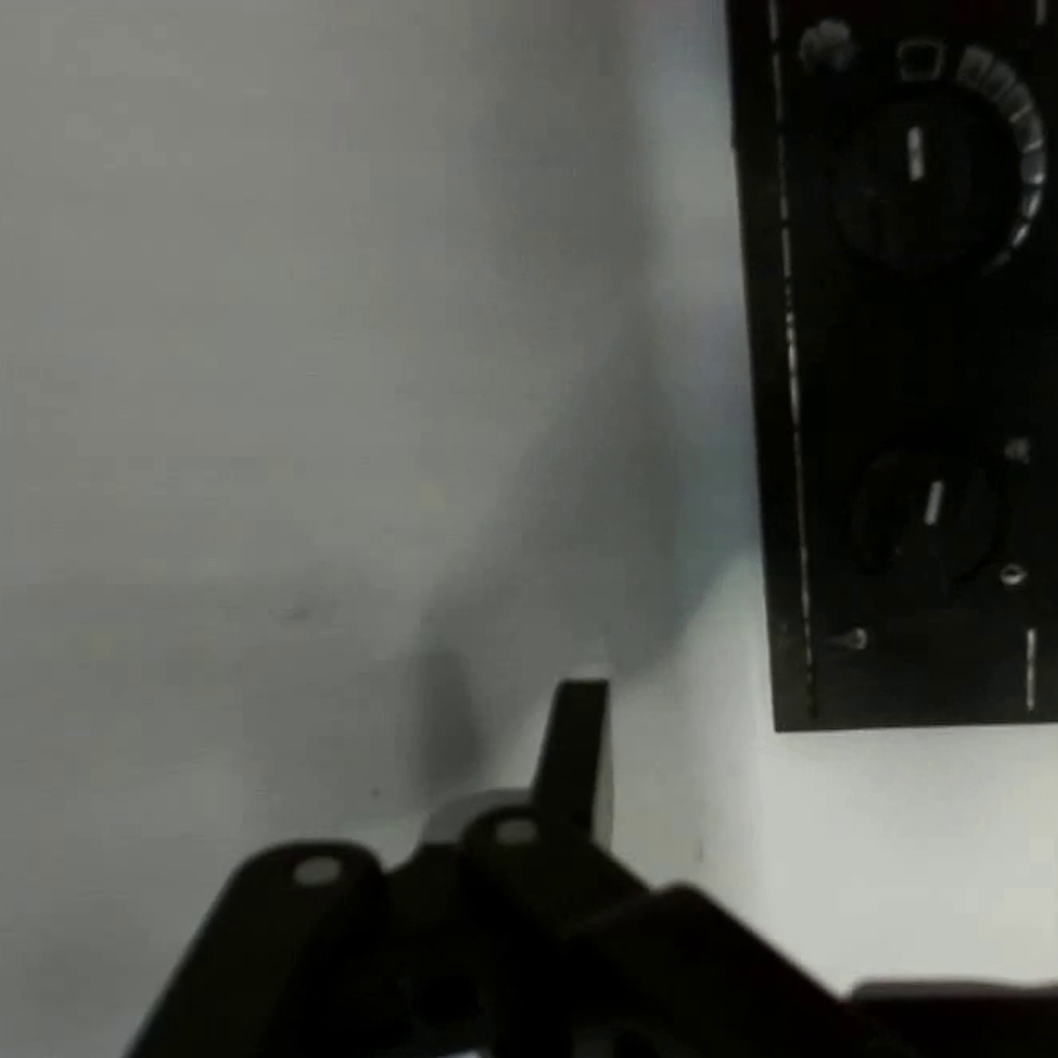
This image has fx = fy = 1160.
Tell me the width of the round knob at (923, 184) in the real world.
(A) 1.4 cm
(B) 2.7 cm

B

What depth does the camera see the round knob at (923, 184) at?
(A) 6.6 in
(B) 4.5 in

A

